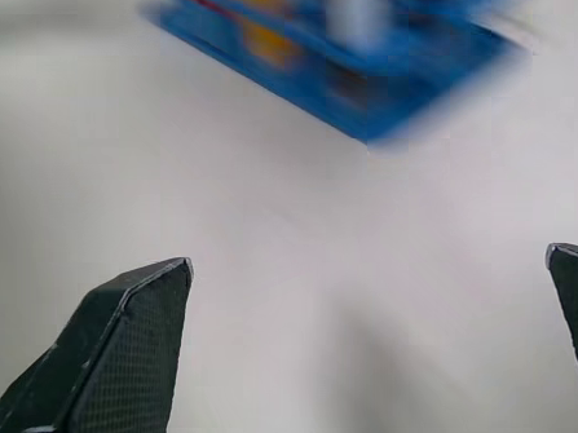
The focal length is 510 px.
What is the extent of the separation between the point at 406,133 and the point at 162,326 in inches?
8.51

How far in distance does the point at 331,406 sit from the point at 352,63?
15.4 centimetres

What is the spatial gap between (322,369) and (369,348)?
18 mm

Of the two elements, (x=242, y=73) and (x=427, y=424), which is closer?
(x=427, y=424)

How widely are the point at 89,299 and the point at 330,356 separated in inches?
4.50

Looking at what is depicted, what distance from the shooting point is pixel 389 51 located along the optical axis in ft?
0.797

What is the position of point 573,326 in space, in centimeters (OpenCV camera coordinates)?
(5.2, 2.0, 8.9)

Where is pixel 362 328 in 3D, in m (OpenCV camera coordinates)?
(0.027, 0.040, 0.180)

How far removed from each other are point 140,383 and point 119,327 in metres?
0.011

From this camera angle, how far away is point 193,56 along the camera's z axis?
14.24 inches

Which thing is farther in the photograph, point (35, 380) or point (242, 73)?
point (242, 73)

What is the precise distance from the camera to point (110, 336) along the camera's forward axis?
0.220 ft

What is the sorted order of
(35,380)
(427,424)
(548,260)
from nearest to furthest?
(35,380) → (548,260) → (427,424)

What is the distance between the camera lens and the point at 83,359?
0.063 metres

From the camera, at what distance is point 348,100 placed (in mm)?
268

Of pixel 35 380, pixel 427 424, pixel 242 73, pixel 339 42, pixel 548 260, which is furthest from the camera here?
pixel 242 73

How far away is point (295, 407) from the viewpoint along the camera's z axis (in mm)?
160

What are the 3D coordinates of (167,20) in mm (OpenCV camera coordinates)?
(-88, -143, 383)

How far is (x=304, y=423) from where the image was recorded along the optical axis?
157 mm

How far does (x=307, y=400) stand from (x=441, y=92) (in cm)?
20.2

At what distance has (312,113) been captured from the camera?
29.3 cm

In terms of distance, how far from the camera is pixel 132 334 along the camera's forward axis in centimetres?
7.3
